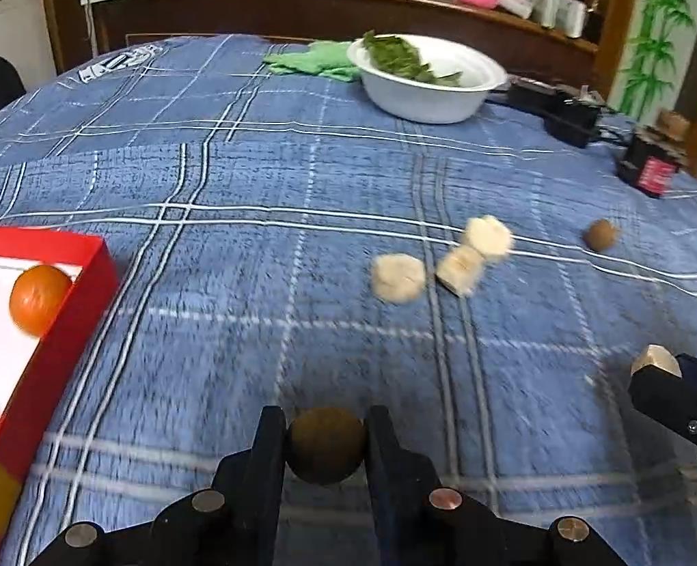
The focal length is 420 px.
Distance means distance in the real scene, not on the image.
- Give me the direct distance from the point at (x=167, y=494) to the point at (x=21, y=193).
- about 26.5 centimeters
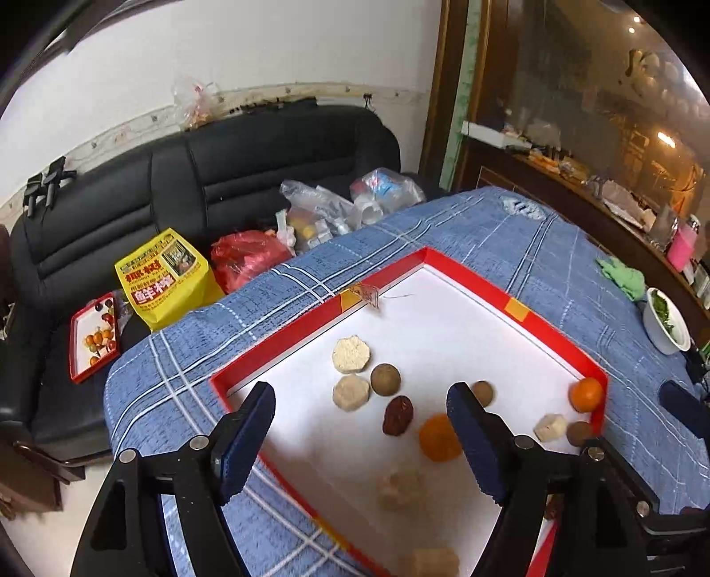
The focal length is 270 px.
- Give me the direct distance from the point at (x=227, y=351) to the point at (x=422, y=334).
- about 17.0 centimeters
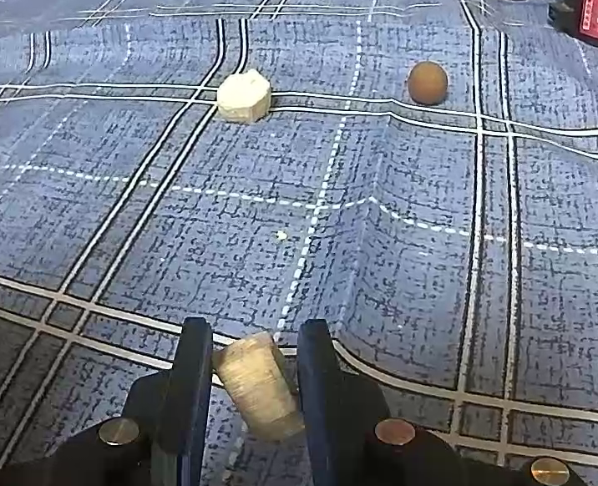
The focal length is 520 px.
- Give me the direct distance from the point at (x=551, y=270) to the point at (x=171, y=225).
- about 15.3 centimeters
